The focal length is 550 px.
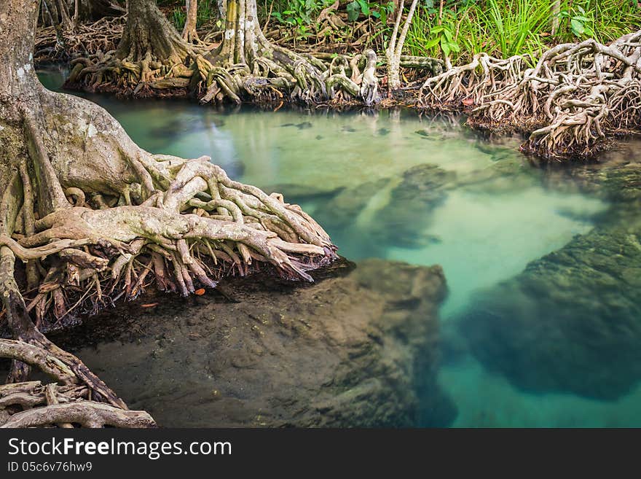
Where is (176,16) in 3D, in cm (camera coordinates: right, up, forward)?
(-402, 622, 1524)

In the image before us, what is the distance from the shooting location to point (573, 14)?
30.8 ft

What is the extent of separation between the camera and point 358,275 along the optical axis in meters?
4.38

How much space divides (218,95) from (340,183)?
452 cm

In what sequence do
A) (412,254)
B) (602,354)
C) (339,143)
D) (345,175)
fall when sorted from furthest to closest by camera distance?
(339,143)
(345,175)
(412,254)
(602,354)

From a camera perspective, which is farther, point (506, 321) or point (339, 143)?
point (339, 143)

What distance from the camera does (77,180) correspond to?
4227mm

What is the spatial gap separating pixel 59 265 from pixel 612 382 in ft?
11.9

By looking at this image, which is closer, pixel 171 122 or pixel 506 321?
pixel 506 321

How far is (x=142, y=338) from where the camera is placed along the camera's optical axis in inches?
142

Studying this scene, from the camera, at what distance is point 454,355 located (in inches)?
142

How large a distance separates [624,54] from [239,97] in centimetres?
622

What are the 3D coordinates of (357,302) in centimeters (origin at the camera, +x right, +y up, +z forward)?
(27, -46, 399)

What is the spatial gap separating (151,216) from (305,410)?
70.0 inches

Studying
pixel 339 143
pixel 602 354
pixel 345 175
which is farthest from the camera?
pixel 339 143

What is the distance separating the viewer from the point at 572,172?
21.2 feet

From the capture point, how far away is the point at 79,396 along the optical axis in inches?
109

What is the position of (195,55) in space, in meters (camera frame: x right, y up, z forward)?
(-2.33, 3.42, 10.16)

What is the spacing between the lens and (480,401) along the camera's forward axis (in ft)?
10.7

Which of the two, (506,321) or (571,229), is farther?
(571,229)

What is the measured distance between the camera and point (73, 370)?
2.88 metres

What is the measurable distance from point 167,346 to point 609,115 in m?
6.92
